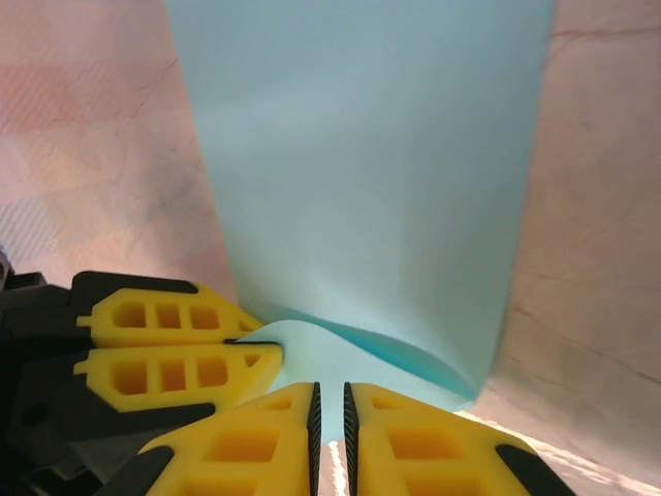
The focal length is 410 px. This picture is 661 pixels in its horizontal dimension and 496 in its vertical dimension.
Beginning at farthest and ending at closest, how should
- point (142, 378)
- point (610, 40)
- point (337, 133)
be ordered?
point (142, 378)
point (337, 133)
point (610, 40)

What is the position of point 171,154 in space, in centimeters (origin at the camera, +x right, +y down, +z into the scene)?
(-5.9, -3.7, 15.6)

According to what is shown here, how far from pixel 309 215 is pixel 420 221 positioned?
36mm

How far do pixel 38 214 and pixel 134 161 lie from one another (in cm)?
21.6

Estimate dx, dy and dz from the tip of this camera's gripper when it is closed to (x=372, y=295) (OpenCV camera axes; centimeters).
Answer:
(1.1, -2.3, 1.9)

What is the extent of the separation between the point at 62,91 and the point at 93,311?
0.146 metres

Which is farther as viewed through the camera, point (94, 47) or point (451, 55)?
point (94, 47)

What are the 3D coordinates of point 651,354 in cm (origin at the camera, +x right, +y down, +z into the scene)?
(5.8, 1.9, 7.1)

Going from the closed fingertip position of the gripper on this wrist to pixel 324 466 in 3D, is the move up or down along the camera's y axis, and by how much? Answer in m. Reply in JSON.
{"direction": "down", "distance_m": 0.053}

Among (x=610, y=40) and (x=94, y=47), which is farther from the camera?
(x=94, y=47)

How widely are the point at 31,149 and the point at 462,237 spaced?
31.4 cm

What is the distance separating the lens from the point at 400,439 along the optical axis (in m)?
0.068

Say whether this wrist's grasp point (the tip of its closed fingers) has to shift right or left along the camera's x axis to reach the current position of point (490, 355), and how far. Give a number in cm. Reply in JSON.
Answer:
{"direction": "right", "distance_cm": 3.7}

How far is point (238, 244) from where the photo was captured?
14.8cm

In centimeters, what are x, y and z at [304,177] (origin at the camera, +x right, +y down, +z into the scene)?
(-0.6, -2.0, 11.3)

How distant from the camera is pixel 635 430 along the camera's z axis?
0.078 meters

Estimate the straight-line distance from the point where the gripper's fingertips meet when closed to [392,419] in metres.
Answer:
0.025

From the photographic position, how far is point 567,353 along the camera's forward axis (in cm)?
8.1

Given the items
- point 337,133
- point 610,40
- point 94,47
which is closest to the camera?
point 610,40

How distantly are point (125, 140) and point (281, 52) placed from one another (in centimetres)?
10.8

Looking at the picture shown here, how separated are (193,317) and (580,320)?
0.117m

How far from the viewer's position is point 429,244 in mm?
94

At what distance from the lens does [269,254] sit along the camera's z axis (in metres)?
0.137

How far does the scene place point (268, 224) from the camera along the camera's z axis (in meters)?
0.132

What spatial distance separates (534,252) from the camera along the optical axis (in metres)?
0.079

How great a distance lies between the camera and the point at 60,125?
22.7 cm
